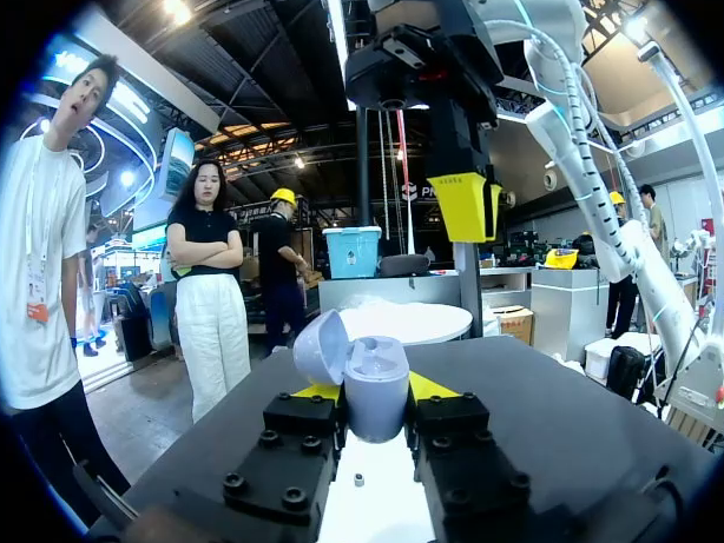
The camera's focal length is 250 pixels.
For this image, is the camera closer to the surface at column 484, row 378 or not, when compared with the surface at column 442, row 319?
Yes
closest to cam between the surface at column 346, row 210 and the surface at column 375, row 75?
The surface at column 375, row 75
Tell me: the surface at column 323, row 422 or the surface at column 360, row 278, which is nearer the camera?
The surface at column 323, row 422
